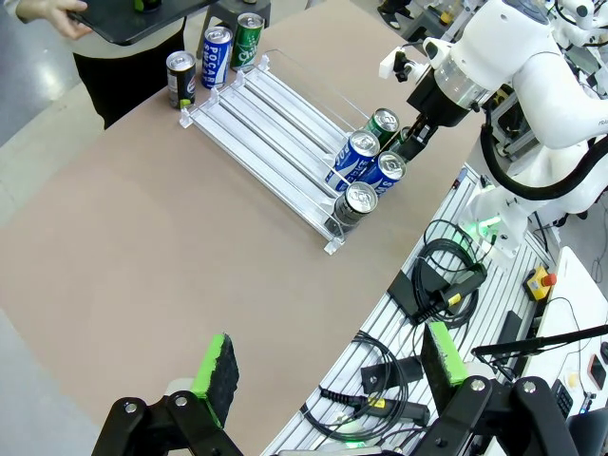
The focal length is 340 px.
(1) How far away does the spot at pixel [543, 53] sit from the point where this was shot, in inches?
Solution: 12.8in
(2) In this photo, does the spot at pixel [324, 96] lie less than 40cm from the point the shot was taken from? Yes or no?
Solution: No
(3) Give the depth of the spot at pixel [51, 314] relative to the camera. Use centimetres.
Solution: 44.2cm
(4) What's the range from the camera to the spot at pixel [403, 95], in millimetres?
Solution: 808mm
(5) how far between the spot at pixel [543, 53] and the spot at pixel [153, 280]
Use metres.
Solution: 0.659m
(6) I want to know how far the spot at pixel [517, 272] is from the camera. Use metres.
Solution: 0.923m
